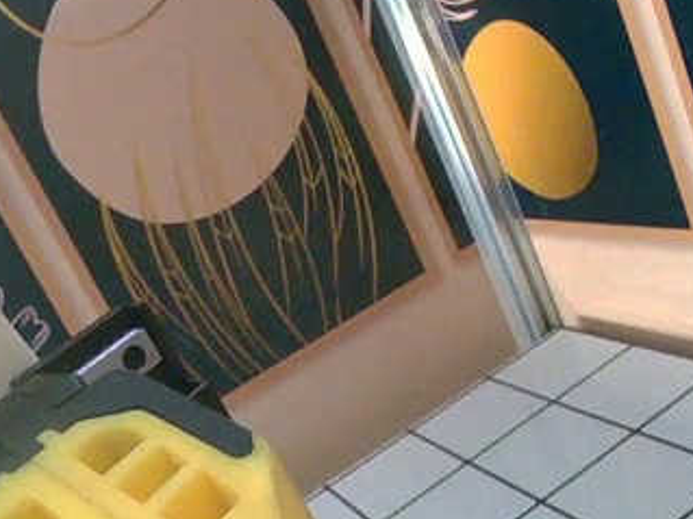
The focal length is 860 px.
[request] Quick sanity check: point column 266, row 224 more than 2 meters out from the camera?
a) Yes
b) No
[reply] b
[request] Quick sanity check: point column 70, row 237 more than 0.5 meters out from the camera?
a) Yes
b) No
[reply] a
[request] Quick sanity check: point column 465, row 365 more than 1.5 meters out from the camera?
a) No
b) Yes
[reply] a
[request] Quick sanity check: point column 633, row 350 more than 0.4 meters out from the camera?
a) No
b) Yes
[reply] b
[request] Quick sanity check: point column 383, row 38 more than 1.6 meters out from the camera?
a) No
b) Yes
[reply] a
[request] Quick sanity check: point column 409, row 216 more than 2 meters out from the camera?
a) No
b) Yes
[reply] a
